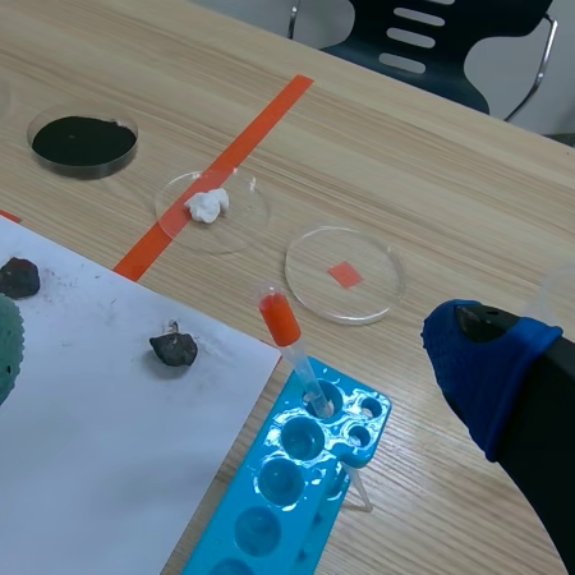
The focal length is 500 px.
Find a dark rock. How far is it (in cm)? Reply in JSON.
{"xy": [17, 277], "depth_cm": 32.1}
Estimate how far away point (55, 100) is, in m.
0.454
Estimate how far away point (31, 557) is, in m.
0.245
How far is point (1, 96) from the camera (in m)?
0.447
